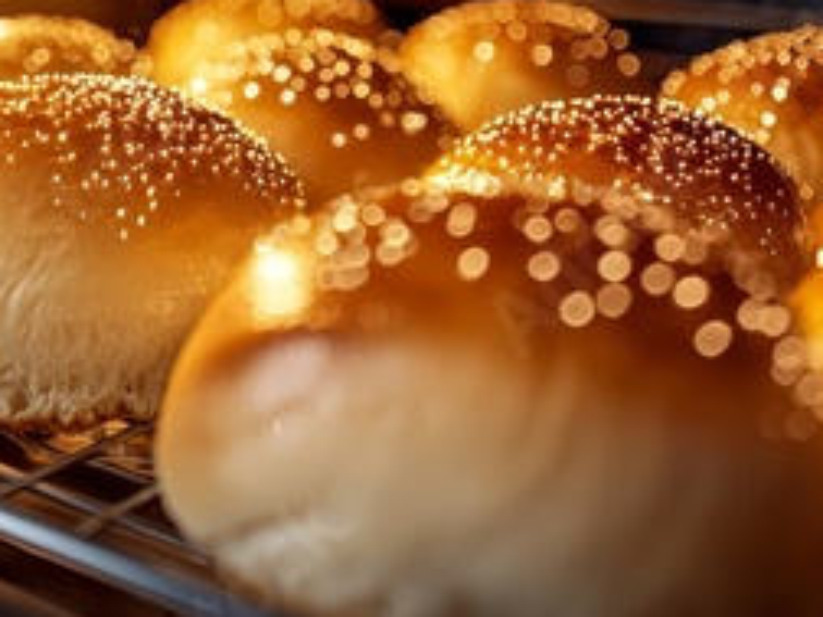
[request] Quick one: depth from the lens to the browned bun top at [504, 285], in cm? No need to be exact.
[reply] It's about 41 centimetres away.
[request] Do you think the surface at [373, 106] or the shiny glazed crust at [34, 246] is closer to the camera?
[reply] The shiny glazed crust at [34, 246], it seems.
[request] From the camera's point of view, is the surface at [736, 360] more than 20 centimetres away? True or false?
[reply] True.
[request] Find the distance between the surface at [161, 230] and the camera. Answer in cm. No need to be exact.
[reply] Estimated at 50 centimetres.
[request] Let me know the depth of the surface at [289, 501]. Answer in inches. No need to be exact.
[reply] It's about 16 inches away.
